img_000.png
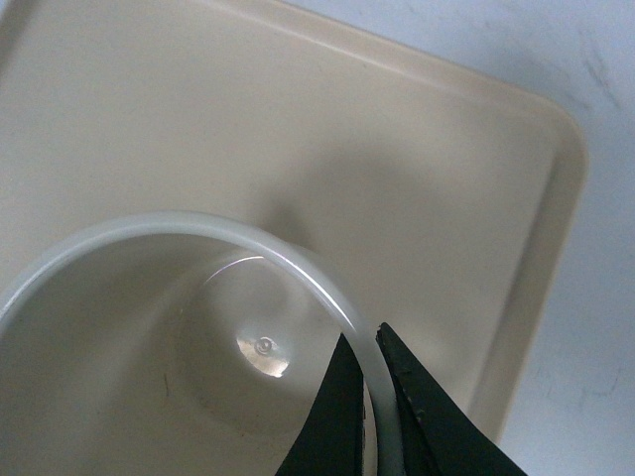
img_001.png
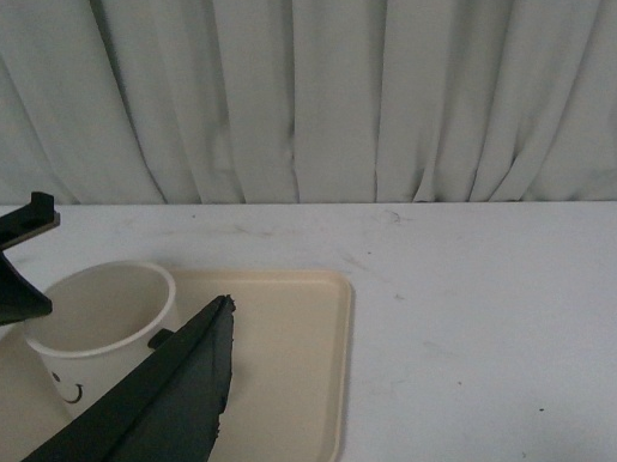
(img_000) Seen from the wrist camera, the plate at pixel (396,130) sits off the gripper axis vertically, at 1.8 centimetres up.
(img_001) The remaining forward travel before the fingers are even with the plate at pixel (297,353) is 21.5 centimetres.
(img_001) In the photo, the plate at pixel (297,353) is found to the left of the gripper.
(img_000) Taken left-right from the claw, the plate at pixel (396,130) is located 3.2 centimetres right.
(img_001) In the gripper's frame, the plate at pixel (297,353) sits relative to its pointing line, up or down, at 26.3 centimetres down.
